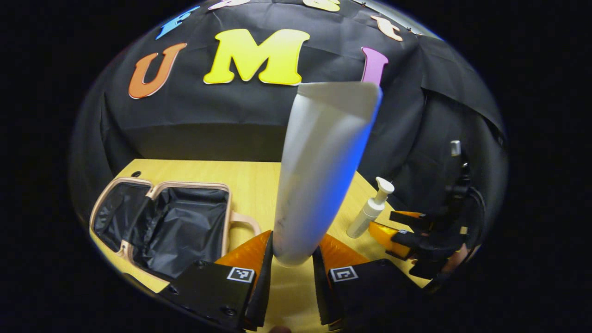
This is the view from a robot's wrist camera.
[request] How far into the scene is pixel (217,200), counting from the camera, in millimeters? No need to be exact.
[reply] 312
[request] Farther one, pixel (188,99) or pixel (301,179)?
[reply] pixel (188,99)
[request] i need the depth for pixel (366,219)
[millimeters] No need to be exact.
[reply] 267
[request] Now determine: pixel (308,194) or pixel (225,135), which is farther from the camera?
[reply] pixel (225,135)
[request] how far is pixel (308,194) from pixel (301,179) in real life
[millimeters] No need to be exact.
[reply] 8
